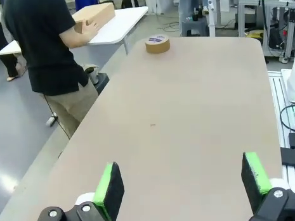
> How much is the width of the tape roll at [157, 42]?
~10.3 centimetres
